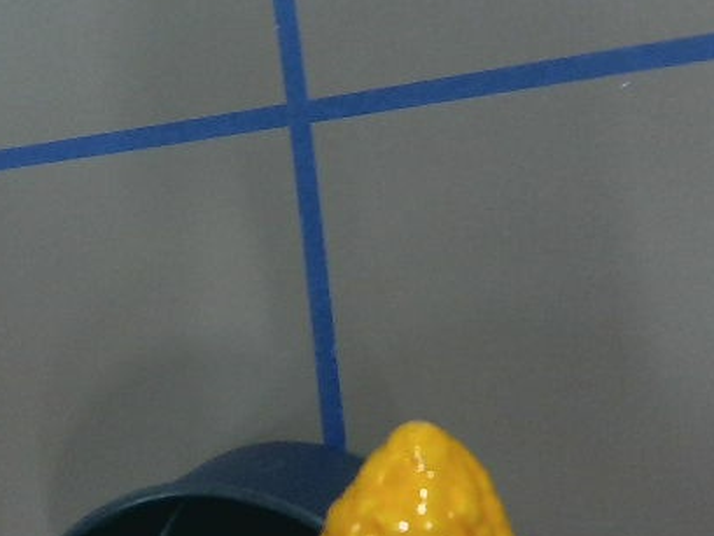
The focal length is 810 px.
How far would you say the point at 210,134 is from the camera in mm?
358

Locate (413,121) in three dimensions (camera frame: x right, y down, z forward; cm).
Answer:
(2.4, -6.1, 33.2)

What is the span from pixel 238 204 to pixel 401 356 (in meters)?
0.098

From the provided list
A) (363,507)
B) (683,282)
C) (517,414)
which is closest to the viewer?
(363,507)

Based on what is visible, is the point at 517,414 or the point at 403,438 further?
the point at 517,414

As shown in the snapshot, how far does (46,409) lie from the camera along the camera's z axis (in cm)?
39.0

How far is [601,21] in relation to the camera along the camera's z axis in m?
0.310

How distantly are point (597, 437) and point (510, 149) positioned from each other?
0.383ft

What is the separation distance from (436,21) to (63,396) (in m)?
0.244

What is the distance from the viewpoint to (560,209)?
1.044 ft

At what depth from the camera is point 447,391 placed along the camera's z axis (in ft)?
1.099

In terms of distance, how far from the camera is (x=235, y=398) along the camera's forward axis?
0.361 metres

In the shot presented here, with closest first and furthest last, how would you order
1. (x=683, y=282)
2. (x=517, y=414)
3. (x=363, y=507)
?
(x=363, y=507)
(x=683, y=282)
(x=517, y=414)

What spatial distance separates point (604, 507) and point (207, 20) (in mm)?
263

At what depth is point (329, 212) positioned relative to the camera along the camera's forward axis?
1.131 feet

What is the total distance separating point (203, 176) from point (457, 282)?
0.404 ft

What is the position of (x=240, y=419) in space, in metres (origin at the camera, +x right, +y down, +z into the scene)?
(-0.051, 0.066, 0.361)

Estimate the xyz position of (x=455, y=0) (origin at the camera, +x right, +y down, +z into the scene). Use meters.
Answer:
(0.041, -0.109, 0.325)

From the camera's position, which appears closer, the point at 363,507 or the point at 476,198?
the point at 363,507

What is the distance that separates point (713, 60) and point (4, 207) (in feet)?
1.060

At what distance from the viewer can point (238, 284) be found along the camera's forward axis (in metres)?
0.358

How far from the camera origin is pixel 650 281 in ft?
1.021

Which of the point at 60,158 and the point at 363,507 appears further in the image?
the point at 60,158
